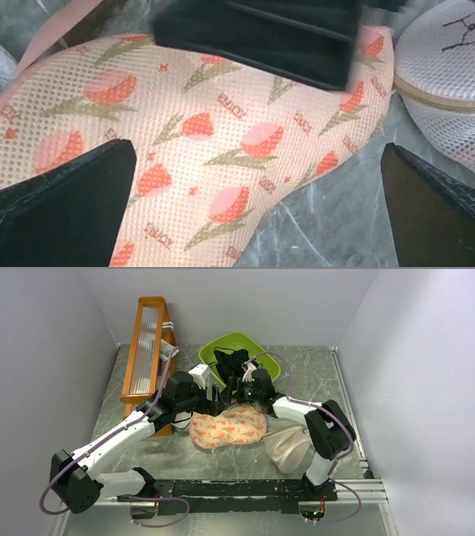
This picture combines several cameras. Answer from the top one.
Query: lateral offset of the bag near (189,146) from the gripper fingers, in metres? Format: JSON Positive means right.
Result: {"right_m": -0.049}
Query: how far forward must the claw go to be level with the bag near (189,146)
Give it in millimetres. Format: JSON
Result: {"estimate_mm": 75}
